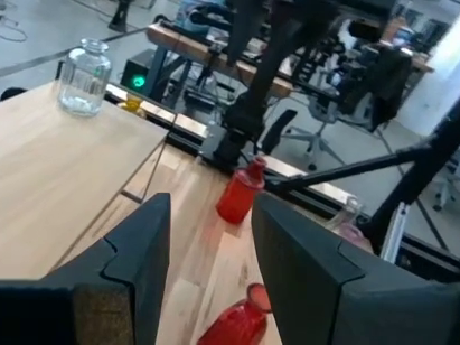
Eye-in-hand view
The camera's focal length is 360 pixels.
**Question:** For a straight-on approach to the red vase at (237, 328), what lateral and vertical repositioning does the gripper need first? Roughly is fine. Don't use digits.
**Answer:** Right: five centimetres, then down: twenty-seven centimetres

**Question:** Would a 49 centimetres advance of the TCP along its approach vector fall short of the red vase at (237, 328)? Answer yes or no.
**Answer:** No

